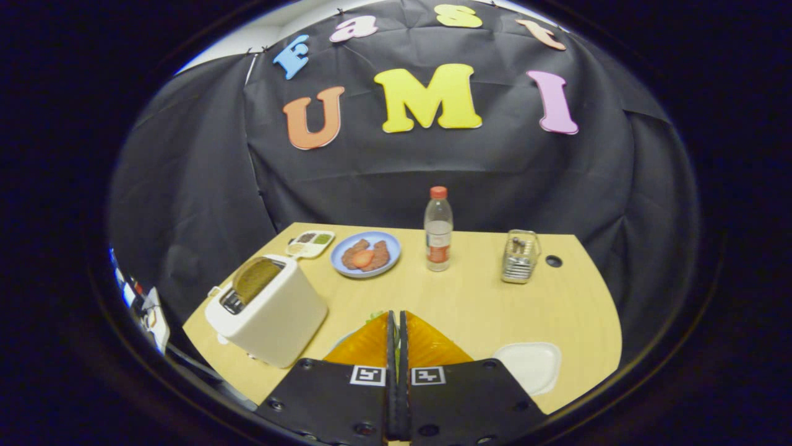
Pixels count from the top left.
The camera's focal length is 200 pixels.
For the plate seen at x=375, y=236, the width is 209 mm.
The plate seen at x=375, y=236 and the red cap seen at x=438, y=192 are 317 mm apart.
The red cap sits 401 mm from the camera.
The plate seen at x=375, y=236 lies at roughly 648 mm from the camera.
